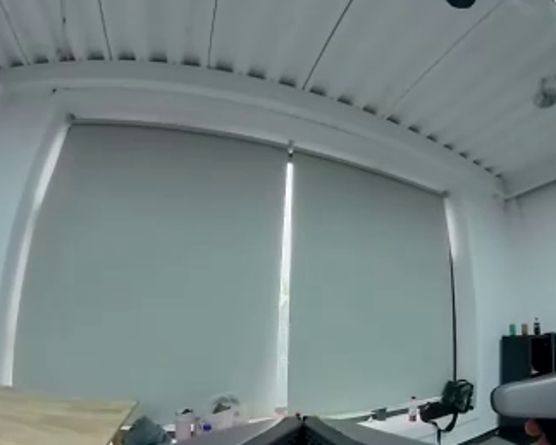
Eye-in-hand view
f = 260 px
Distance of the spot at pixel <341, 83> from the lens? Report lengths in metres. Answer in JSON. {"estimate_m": 2.01}
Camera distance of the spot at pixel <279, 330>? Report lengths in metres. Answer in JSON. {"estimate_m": 1.65}
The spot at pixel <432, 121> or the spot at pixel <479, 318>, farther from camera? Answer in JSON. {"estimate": "spot at pixel <432, 121>"}
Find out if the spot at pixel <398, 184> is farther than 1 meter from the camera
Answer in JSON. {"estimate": true}
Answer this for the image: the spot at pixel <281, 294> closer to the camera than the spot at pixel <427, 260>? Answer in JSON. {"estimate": true}
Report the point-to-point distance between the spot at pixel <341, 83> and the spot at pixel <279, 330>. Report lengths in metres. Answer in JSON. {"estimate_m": 1.96}
